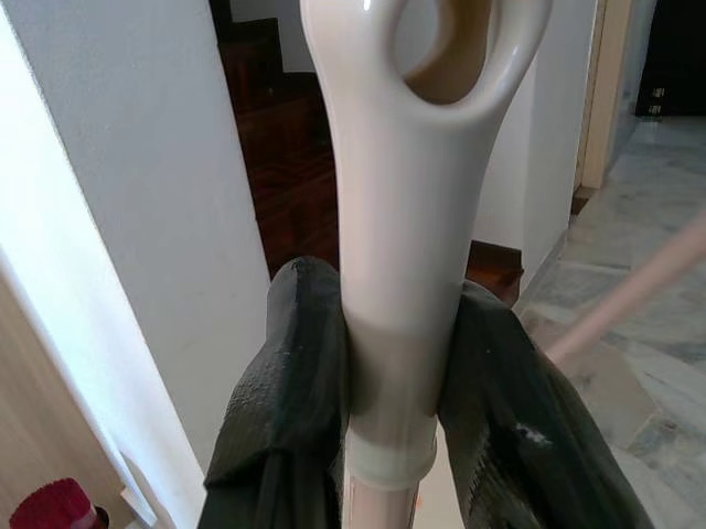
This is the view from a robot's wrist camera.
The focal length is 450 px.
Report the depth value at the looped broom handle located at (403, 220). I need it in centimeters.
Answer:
The distance from the camera to the looped broom handle located at (403, 220) is 6 cm.
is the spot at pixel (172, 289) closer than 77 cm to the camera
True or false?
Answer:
true
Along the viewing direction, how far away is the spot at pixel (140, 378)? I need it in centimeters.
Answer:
The spot at pixel (140, 378) lies at roughly 45 cm from the camera.
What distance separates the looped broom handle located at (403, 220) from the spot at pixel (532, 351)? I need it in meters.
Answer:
Between the looped broom handle located at (403, 220) and the spot at pixel (532, 351), the distance is 0.03 m.
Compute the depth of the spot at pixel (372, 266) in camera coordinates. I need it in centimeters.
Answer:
In this image, the depth of the spot at pixel (372, 266) is roughly 7 cm.
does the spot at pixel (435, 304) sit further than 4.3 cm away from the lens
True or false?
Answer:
true
